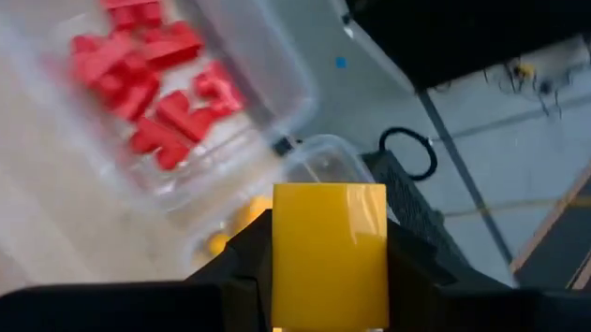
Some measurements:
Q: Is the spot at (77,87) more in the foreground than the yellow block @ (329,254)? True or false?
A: false
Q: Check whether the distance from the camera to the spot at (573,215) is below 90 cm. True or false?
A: false
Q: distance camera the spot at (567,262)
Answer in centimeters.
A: 183.3 cm
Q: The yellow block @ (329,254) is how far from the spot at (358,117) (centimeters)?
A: 149.2 cm
